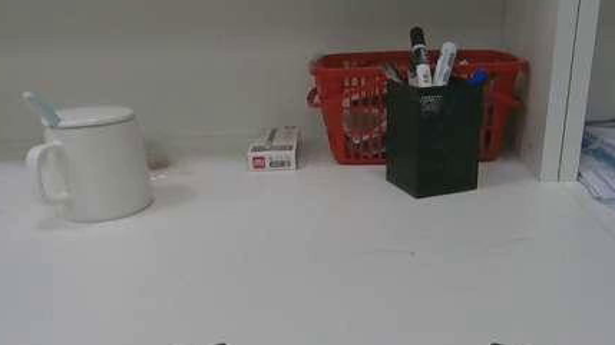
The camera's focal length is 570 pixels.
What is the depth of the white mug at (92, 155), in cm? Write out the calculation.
Physical size ≈ 10.2 cm
Endpoints: (27, 160), (144, 152)
Size in the image = √((144 - 27)² + (160 - 152)²) = 117 px
Depth = focal length × physical size / size in the image = 570 × 10.2 / 117 = 49.7 cm
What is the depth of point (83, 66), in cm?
81.0
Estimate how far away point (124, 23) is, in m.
0.784
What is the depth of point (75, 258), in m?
0.456
